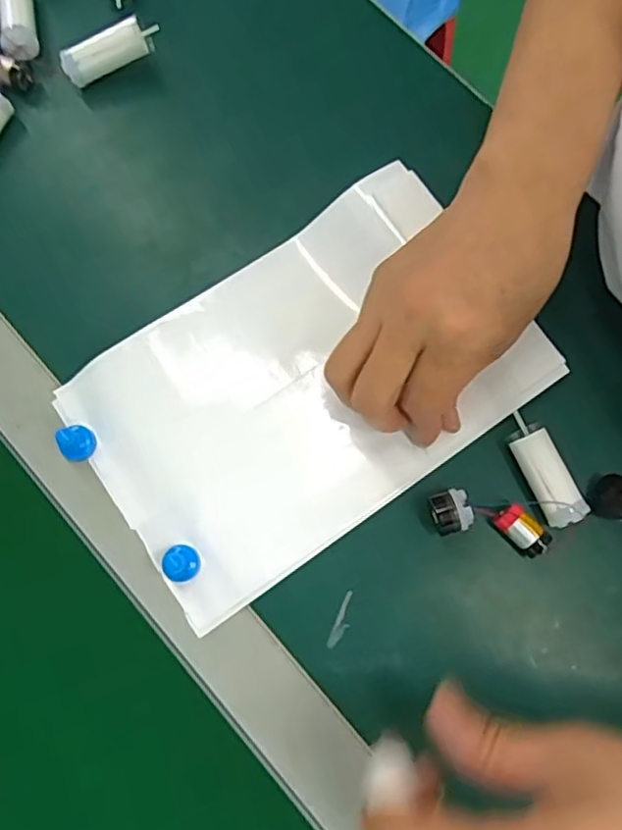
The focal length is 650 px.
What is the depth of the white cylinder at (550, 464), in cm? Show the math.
Edge pixels: (514, 414), (575, 524)
True span ≈ 6.5 cm
Span in pixels = √((575 - 514)² + (524 - 414)²) = 126 px
Distance = focal length · true span / span in pixels = 650 · 6.5 / 126 = 33.5 cm
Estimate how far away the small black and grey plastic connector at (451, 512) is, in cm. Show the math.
Edge pixels: (446, 489), (459, 533)
True span ≈ 2.3 cm
Span in pixels = √((459 - 446)² + (533 - 489)²) = 46 px
Distance = focal length · true span / span in pixels = 650 · 2.3 / 46 = 32.5 cm
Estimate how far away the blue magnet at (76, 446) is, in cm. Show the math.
Edge pixels: (55, 441), (97, 441)
True span ≈ 2.2 cm
Span in pixels = 97 - 55 = 42 px
Distance = focal length · true span / span in pixels = 650 · 2.2 / 42 = 34.0 cm
